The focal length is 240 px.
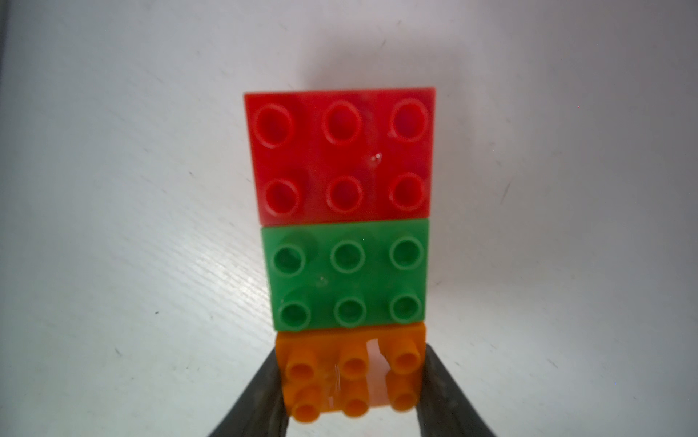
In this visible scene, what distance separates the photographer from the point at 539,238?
112 mm

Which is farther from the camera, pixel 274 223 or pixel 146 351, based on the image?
pixel 146 351

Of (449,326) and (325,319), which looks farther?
(449,326)

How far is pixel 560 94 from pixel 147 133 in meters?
0.160

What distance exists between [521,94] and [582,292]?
0.095 meters

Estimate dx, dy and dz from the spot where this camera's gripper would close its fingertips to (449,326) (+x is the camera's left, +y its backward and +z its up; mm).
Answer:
(-48, -27, 0)

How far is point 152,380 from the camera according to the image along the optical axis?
0.391 feet

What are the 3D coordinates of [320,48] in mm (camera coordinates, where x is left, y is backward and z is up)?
(11, -87, 56)

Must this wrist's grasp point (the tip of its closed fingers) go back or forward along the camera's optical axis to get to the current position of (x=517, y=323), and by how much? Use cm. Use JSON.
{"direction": "forward", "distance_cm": 2.8}

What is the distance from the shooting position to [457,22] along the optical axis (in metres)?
0.089

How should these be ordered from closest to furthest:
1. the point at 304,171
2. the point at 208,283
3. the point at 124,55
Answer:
1. the point at 304,171
2. the point at 124,55
3. the point at 208,283

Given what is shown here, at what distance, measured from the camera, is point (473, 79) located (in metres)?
0.093

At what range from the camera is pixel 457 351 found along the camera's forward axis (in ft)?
0.413

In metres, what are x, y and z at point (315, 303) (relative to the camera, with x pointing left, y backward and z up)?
(0.010, -0.072, -0.024)

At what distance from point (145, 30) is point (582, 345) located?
0.231 metres

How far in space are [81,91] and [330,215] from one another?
3.98 inches

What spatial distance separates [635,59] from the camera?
0.312 feet

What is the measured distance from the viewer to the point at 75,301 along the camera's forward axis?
4.20 inches

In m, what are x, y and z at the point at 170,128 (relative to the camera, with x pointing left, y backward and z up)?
(0.067, -0.091, 0.031)

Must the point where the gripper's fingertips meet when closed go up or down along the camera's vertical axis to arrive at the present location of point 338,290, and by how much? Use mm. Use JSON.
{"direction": "up", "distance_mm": 31}

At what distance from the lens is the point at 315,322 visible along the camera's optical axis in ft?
0.240

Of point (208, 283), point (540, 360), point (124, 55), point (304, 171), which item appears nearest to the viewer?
point (304, 171)

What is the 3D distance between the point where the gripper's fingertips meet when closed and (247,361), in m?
0.059

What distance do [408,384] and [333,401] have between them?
2.5cm

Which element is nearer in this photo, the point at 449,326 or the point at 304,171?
the point at 304,171

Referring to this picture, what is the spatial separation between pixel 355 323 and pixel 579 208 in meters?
0.113

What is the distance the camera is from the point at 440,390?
0.071m
